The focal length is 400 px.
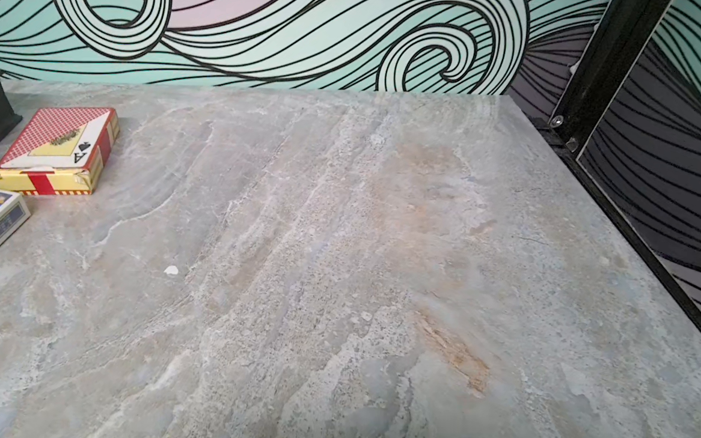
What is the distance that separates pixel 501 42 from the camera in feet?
1.502

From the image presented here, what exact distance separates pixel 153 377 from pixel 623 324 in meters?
0.259

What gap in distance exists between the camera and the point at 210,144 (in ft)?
1.100

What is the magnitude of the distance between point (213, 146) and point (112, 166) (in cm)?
8.3

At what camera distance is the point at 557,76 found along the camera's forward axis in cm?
48.7

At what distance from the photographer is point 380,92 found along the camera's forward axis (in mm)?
450

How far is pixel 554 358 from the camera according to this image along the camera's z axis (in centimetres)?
23.3

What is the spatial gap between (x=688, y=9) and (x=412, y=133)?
0.236 meters

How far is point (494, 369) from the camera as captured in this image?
0.727ft

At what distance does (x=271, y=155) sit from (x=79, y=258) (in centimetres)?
16.4

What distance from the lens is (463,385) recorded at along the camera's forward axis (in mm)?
212

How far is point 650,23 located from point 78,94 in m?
0.544

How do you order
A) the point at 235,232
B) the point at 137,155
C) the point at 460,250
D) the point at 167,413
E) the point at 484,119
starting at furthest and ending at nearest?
the point at 484,119 → the point at 137,155 → the point at 460,250 → the point at 235,232 → the point at 167,413

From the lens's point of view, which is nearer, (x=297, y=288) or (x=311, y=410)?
(x=311, y=410)

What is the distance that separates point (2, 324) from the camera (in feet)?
0.610

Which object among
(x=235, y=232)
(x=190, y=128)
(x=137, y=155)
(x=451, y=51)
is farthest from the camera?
(x=451, y=51)

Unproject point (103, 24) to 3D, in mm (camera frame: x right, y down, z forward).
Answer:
(-251, -186, 388)

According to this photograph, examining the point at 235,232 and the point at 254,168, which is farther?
the point at 254,168

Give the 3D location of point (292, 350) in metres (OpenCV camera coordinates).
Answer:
(-0.031, 0.065, 0.208)

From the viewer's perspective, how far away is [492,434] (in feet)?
0.642

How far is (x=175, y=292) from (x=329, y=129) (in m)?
0.209

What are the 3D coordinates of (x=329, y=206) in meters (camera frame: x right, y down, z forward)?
(-0.017, -0.008, 0.296)

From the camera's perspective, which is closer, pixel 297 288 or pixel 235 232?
pixel 297 288
